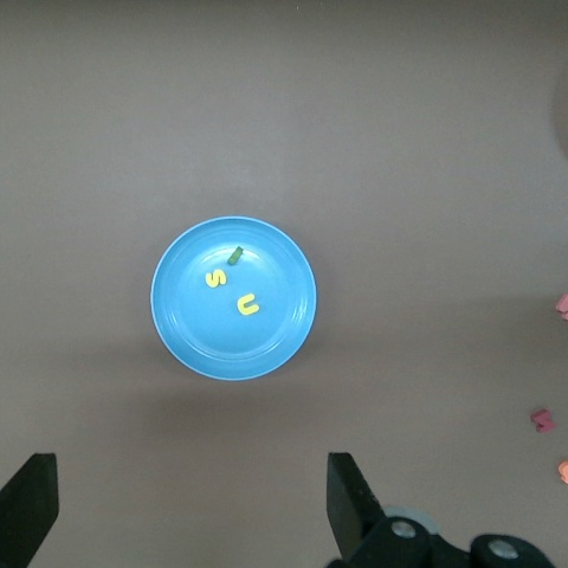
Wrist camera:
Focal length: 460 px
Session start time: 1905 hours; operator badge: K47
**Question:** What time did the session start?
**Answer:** 1905 hours

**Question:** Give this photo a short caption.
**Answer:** Small colourful pieces on and around a blue plate

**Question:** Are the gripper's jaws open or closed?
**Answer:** Open

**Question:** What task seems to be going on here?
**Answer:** The gripper seems to be gathering small letter-shaped pieces onto a plate.

**Question:** Exercise: find the lateral displacement from the fingertips to the blue plate at 184,330.
**Answer:** Left by 3.8 centimetres

**Question:** From the fingertips, how far forward (along the gripper axis) is the blue plate at 184,330?
**Answer:** ~40.0 centimetres

